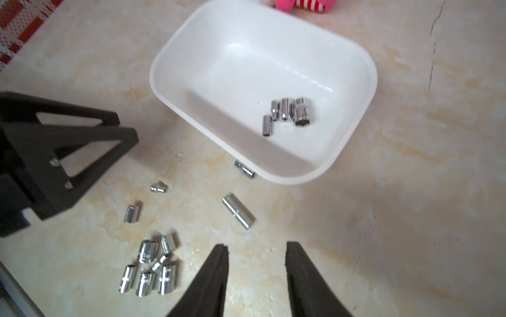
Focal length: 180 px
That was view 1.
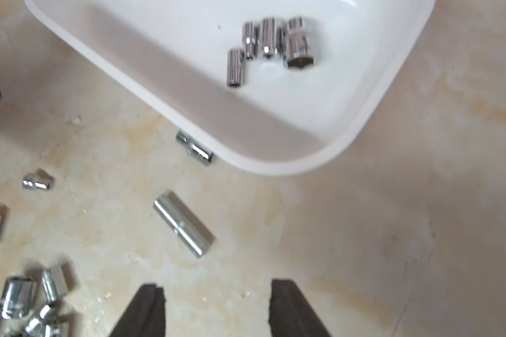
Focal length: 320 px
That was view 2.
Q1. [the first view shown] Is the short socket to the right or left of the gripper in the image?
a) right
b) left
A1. b) left

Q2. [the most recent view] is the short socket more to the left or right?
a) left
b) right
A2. a) left

